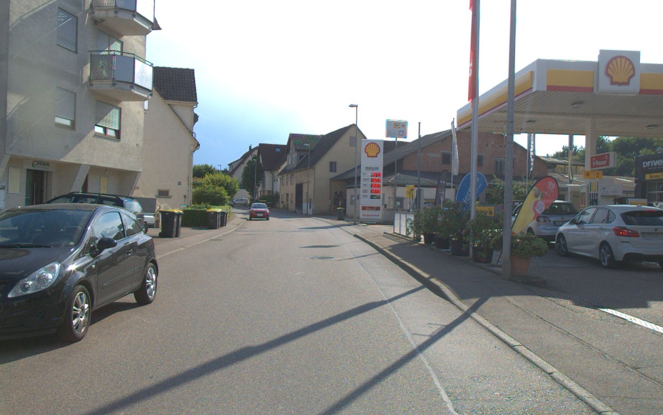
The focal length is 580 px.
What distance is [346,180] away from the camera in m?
72.7

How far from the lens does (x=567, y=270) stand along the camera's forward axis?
13.7 m

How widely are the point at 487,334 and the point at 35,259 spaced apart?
517cm

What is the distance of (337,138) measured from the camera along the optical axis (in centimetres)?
7389

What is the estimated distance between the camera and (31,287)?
6064 millimetres

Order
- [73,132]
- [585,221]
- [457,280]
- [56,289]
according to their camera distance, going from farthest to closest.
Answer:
[73,132] → [585,221] → [457,280] → [56,289]

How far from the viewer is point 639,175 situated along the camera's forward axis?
40.2 metres

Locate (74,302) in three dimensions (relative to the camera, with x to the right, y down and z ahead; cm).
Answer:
(-277, 98, 630)

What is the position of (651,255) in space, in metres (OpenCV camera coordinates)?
(7.74, 1.11, 13.96)

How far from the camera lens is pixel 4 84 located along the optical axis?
1885cm

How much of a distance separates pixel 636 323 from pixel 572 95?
1232 cm

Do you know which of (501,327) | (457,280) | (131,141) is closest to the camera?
(501,327)

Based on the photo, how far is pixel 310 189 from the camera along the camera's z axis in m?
74.0

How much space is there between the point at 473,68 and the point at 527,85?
354 centimetres

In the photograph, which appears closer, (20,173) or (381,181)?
(20,173)

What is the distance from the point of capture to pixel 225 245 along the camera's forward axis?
21281 mm

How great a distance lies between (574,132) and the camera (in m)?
26.1

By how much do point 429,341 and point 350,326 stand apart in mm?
1177

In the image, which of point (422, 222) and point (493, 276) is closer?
point (493, 276)

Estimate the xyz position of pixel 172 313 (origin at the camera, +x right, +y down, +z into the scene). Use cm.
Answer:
(-224, 142, 824)

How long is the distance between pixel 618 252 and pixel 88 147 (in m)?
19.3

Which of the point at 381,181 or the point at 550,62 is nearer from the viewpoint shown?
the point at 550,62

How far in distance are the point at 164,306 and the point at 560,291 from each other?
672 centimetres
